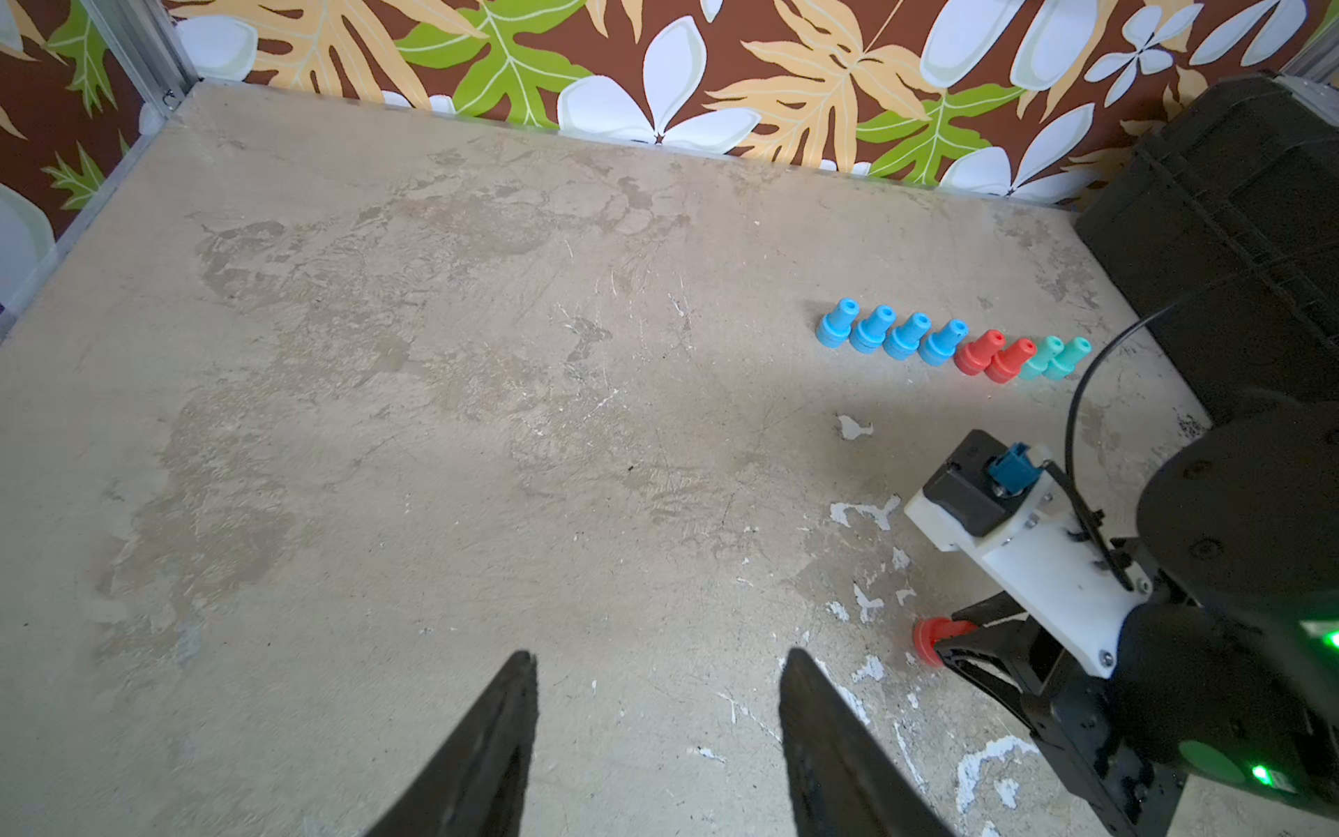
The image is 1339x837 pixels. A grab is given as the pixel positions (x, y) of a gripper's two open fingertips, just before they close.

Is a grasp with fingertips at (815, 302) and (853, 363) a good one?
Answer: Yes

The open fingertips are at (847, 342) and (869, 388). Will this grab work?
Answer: No

